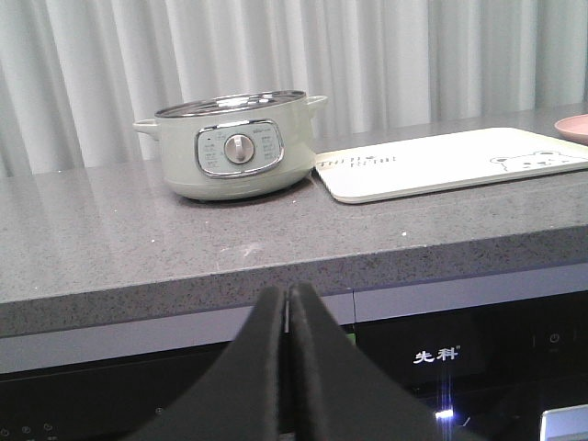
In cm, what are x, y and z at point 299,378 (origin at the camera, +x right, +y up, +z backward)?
(0.3, -3.6, -9.4)

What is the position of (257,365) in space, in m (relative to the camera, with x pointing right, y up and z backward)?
(-0.004, -0.028, -0.080)

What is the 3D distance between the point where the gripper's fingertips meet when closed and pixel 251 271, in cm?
33.9

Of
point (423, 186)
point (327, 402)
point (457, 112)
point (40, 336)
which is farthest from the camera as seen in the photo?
point (457, 112)

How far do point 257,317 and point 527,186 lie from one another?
0.565 meters

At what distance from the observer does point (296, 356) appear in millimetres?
99

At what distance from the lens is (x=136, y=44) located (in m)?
1.010

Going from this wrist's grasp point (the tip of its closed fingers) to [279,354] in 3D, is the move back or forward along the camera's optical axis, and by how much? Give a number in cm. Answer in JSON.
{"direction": "back", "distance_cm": 3.0}

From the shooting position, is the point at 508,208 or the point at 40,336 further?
the point at 508,208

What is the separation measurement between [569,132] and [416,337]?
16.69 inches

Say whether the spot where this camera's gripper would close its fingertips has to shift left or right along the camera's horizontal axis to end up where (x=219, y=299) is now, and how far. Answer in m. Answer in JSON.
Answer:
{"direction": "left", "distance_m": 0.065}

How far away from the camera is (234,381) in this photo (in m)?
0.074

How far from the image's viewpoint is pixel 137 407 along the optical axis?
0.509m

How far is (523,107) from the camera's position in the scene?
1063 mm

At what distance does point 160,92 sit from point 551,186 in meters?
0.824

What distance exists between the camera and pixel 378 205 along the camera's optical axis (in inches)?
22.67

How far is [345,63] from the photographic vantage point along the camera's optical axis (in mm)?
1031

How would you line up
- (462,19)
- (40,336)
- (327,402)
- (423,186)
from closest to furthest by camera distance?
(327,402), (40,336), (423,186), (462,19)

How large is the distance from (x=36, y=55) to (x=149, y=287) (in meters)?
0.826

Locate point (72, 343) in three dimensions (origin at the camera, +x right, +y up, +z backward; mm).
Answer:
(-218, -145, -477)

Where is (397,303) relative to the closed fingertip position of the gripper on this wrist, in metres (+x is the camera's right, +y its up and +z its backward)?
(0.121, -0.077, -0.366)

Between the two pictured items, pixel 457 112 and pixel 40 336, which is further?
pixel 457 112

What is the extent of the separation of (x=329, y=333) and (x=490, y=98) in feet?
3.692

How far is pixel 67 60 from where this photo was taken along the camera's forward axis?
0.999 meters

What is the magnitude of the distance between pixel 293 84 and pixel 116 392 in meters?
0.750

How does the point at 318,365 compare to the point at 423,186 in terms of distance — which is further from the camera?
the point at 423,186

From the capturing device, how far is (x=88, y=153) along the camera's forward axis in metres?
1.061
